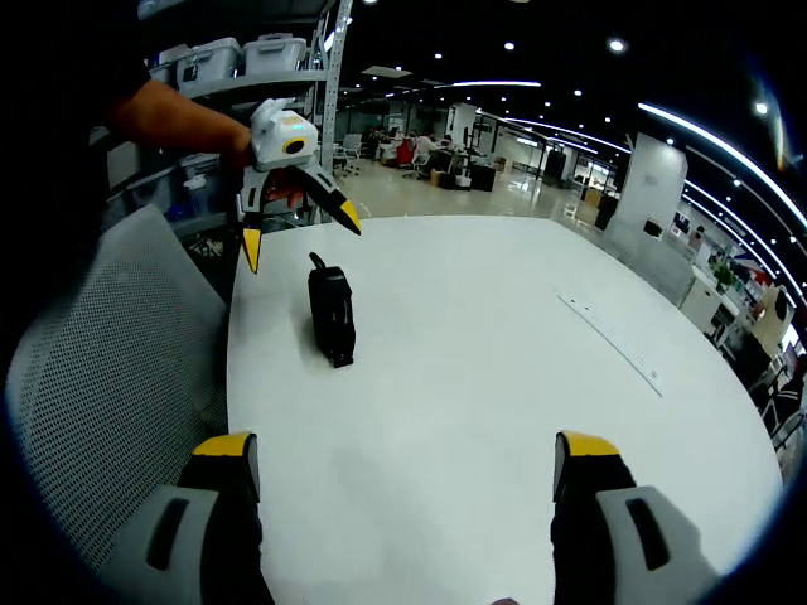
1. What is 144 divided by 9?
16
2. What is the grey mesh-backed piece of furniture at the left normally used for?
It is normally used for sitting on.
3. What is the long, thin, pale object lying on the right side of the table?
It looks like a ruler.
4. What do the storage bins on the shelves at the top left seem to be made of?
They seem to be made of plastic.
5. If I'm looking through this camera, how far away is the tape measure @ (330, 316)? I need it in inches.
around 10.9in
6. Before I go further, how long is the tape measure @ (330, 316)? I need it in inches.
around 4.6in
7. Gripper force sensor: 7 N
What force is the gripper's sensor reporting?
The gripper's force sensor is reporting 7 N.
